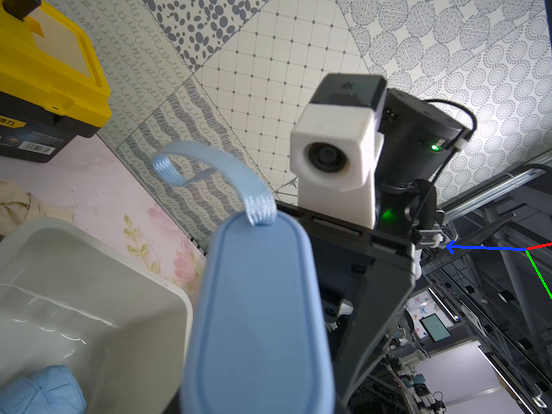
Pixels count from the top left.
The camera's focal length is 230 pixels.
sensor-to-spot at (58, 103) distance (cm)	28
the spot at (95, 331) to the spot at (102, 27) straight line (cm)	61
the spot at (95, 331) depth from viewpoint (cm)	31
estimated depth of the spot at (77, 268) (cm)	24
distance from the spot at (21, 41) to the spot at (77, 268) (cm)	25
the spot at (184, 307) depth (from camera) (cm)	32
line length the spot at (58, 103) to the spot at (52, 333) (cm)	28
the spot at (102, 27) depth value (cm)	50
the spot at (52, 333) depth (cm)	28
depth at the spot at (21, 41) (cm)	23
